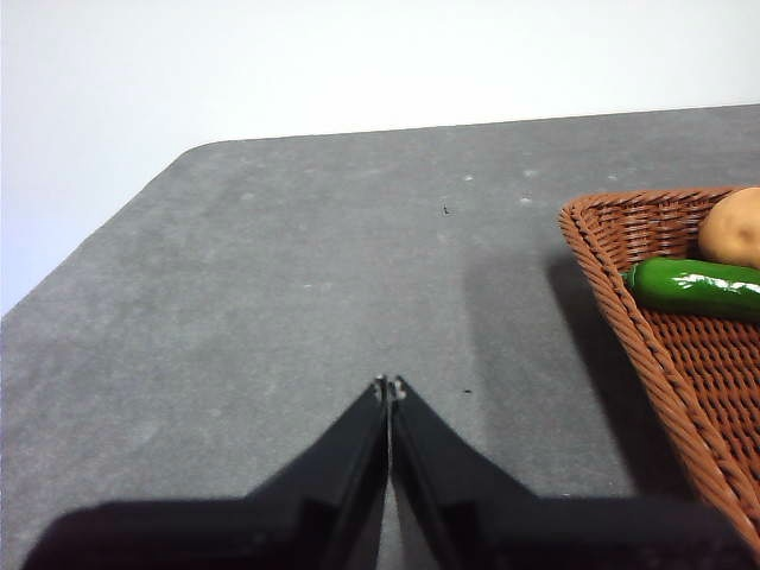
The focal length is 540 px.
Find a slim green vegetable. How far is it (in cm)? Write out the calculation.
Location: (671, 285)
Edge pixels: (689, 313), (695, 261)
Size in pixels = √((695 − 689)² + (313 − 261)²) = 52 px
Actual size ≈ 3.1 cm
Distance from the camera = focal length × actual size ÷ size in pixels = 540 × 3.1 ÷ 52 = 32.2 cm
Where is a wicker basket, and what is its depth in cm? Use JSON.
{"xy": [697, 362], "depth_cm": 29.3}
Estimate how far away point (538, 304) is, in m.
0.367
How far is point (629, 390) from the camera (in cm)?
29.3
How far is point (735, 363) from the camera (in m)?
0.289
